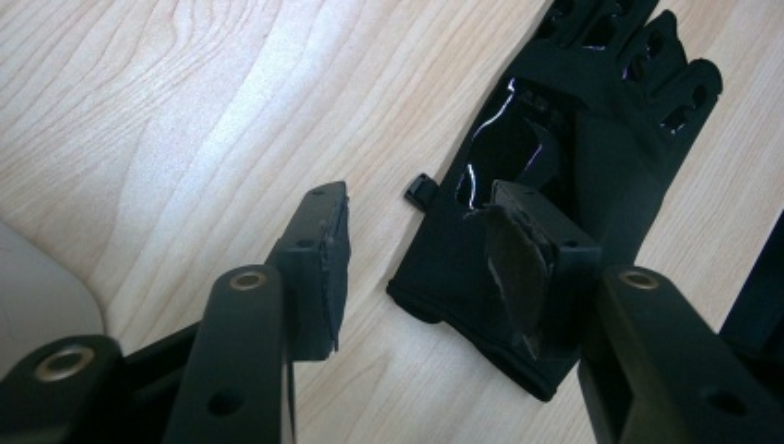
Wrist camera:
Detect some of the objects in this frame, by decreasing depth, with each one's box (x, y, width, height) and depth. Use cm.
- black glove: [388, 0, 333, 400]; 18.0 cm
- white plastic object: [0, 222, 104, 155]; 11.2 cm

